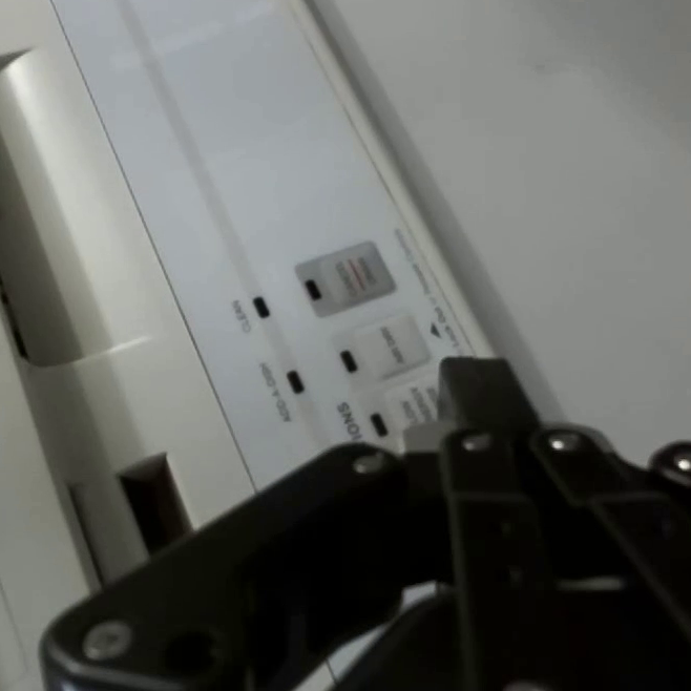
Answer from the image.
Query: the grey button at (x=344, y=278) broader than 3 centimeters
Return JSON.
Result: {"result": false}
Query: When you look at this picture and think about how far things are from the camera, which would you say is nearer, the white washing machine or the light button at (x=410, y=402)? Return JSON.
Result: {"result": "light button"}
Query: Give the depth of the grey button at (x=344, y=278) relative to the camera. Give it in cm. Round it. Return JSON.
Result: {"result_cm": 21}
